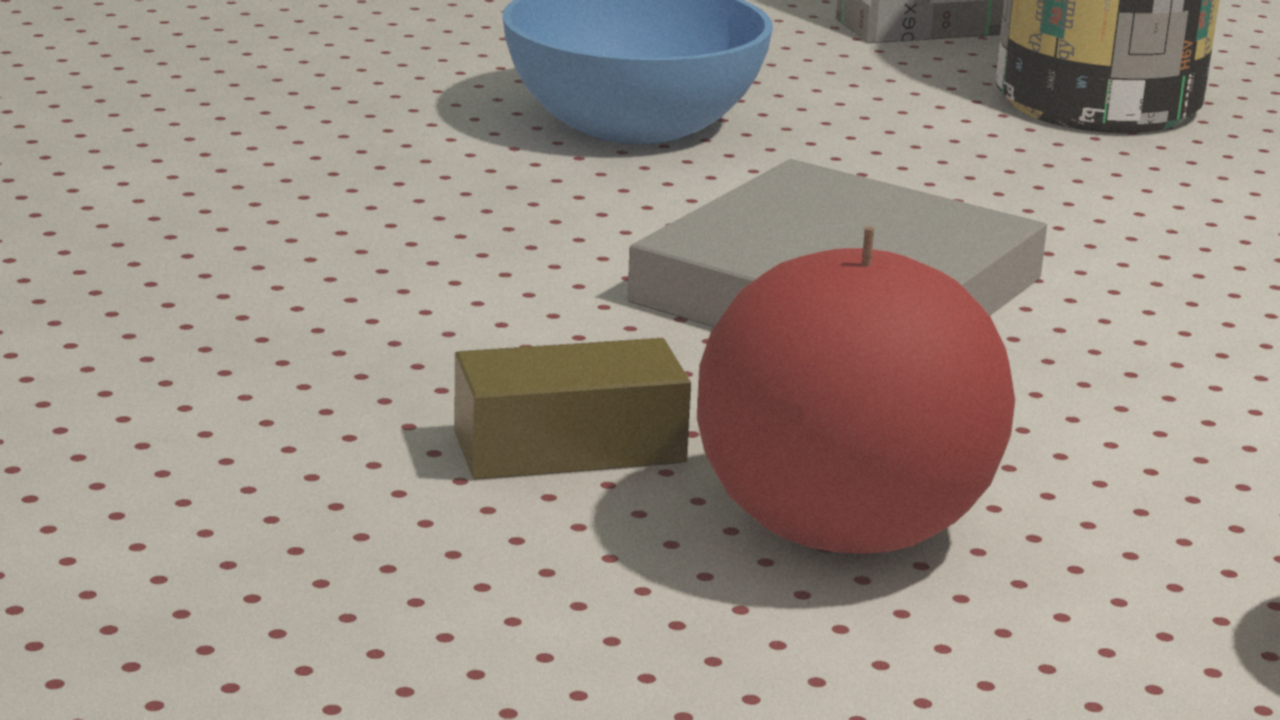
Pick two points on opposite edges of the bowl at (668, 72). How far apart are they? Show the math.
Actual size ≈ 9.0 cm
Opposite edges: (518, 72), (758, 72)
Apparent size = 758 - 518 = 240 px
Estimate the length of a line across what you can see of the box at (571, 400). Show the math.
Actual size ≈ 3.7 cm
Opposite edges: (568, 344), (577, 471)
Apparent size = sqrt((577 - 568)^2 + (471 - 344)^2) = 127 px
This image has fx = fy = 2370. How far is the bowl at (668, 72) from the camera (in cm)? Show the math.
Depth = focal length * actual size / apparent size = 2370 * 9.0 / 240 = 88.9 cm
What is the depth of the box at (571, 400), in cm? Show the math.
Depth = focal length * actual size / apparent size = 2370 * 3.7 / 127 = 69.0 cm
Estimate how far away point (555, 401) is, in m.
0.65
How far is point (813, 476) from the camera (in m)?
0.58
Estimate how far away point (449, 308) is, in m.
0.76
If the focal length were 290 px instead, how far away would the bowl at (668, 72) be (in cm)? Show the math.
Depth = focal length * actual size / apparent size = 290 * 9.0 / 240 = 10.9 cm
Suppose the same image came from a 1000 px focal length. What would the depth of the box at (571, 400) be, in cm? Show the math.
Depth = focal length * actual size / apparent size = 1000 * 3.7 / 127 = 29.1 cm
